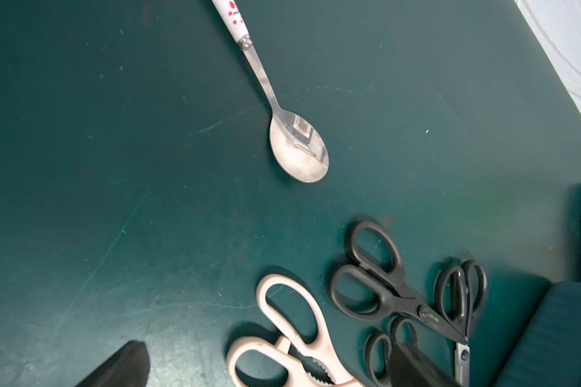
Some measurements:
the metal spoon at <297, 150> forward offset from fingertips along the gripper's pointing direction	106 millimetres
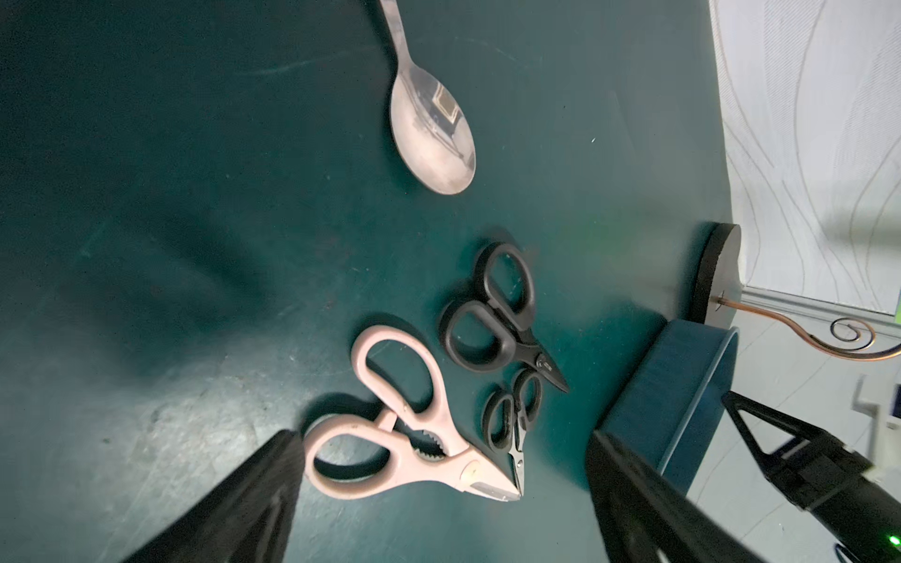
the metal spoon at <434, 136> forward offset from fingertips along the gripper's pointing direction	75 millimetres
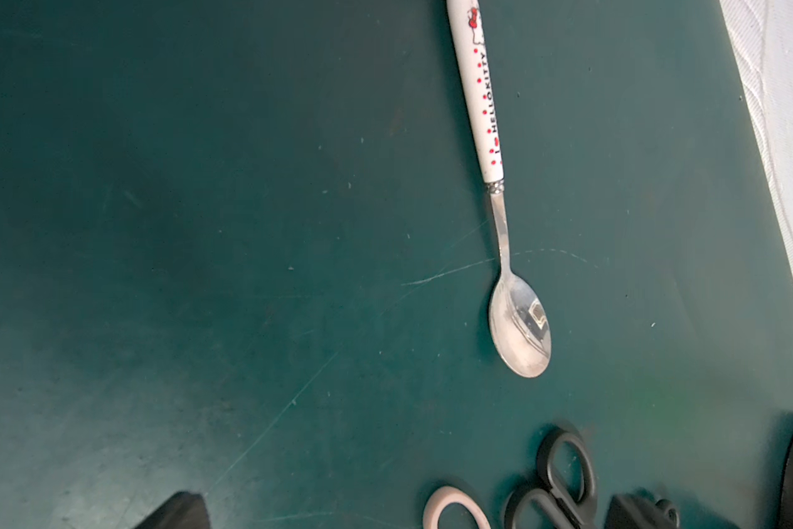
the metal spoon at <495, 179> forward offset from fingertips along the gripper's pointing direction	138 millimetres
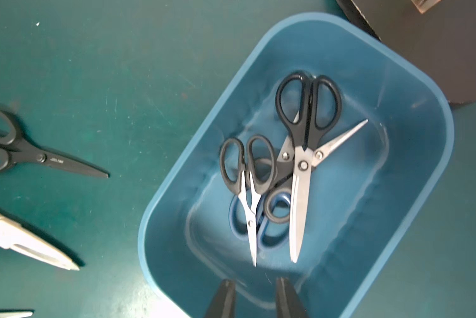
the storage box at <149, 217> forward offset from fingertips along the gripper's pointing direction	73 millimetres
